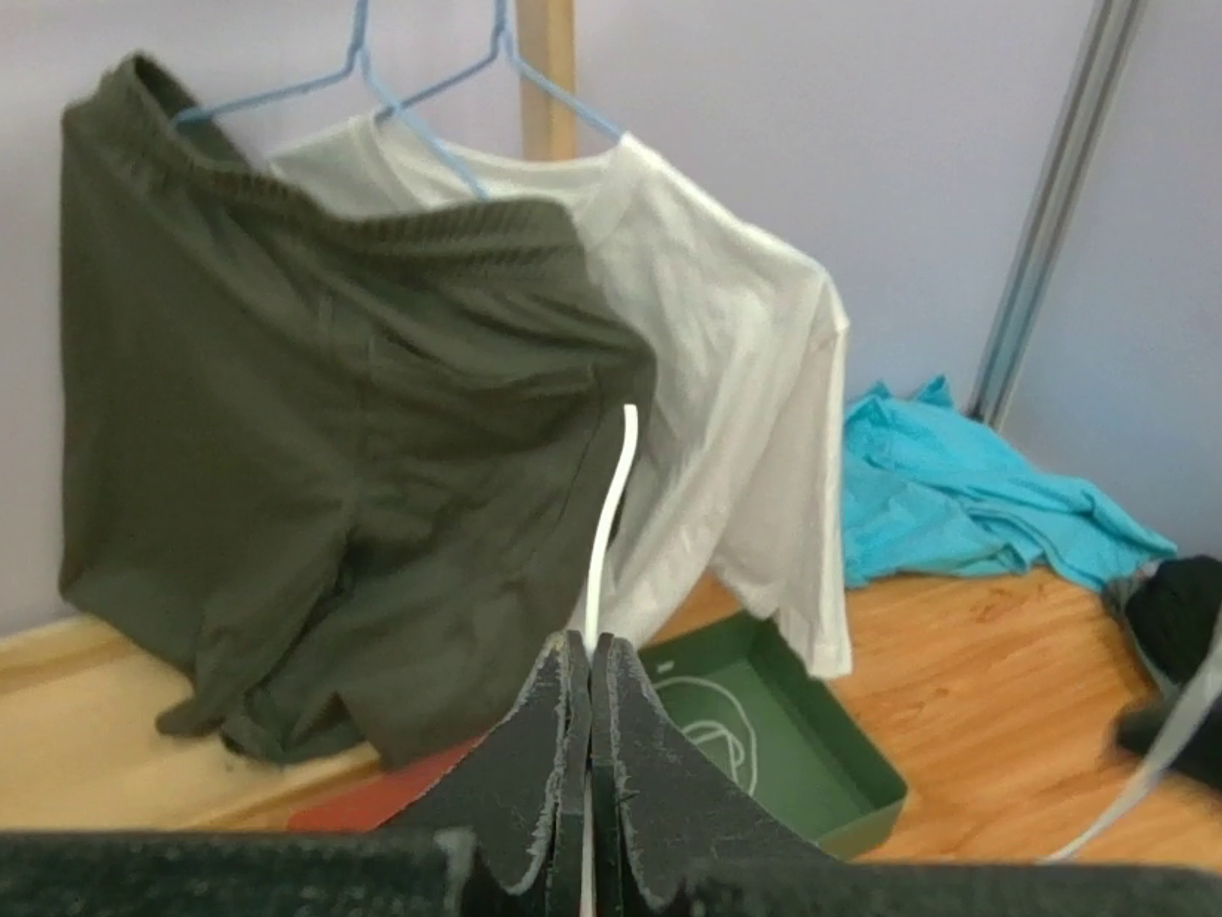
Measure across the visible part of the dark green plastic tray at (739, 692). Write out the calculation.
True size ≈ 21.3 cm
Edges: (688, 634), (874, 845)
Size in pixels = √((874 - 688)² + (845 - 634)²) = 281 px
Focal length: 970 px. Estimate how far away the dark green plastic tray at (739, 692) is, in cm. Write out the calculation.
Distance = focal length · true size / size in pixels = 970 · 21.3 / 281 = 73.5 cm
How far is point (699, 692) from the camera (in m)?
0.797
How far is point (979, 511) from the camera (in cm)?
89.9
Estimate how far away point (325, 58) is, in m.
0.620
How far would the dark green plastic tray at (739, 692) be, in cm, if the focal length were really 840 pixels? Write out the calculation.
Distance = focal length · true size / size in pixels = 840 · 21.3 / 281 = 63.7 cm
